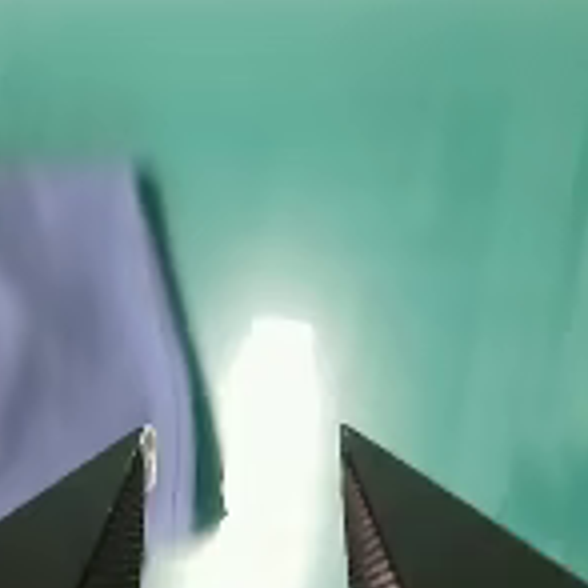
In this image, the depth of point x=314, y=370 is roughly 44.5 cm.
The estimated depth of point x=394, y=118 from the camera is 45.3 cm.
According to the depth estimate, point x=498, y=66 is 44.2 cm from the camera.
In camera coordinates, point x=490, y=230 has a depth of 43.2 cm.
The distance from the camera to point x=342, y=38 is 46.7 cm.
